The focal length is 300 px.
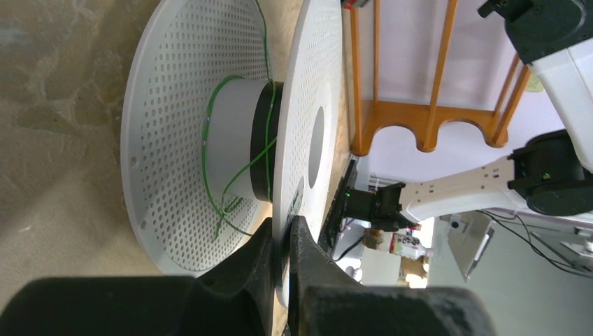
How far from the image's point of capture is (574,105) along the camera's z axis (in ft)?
0.873

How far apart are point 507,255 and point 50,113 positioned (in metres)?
1.138

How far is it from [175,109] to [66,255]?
0.284ft

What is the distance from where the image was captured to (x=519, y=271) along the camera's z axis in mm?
940

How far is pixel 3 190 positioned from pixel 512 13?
12.23 inches

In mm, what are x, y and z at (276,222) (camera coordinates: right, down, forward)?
(-9, 20, 116)

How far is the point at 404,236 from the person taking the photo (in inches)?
40.48

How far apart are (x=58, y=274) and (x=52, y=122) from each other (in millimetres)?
70

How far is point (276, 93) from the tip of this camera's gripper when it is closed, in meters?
0.090

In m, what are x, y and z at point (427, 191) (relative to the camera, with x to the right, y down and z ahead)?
(0.217, 0.035, 0.514)

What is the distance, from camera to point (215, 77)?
0.196 meters

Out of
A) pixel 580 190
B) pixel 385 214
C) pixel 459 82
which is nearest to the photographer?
pixel 580 190

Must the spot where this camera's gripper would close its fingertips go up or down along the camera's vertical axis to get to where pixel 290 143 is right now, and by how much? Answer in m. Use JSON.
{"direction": "up", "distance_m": 0.036}

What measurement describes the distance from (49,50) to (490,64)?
2.412 ft

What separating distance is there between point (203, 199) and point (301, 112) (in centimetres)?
10.7

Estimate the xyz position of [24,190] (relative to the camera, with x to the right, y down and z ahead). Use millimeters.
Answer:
(-111, 8, 119)

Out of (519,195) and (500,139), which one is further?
(500,139)

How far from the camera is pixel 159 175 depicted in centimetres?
15.8

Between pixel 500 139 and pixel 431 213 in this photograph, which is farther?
pixel 500 139

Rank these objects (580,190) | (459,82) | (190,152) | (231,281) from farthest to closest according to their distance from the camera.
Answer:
(459,82), (580,190), (190,152), (231,281)

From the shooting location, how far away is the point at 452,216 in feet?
3.712

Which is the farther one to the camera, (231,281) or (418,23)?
(418,23)

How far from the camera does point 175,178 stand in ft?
0.567

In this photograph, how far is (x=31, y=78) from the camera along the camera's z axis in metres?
0.116

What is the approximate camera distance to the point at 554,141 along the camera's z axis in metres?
0.372

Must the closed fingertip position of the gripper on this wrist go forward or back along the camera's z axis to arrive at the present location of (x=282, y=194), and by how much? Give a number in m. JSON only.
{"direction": "back", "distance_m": 0.032}

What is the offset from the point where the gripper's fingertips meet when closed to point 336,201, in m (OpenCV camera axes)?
(0.082, 0.038, 0.475)
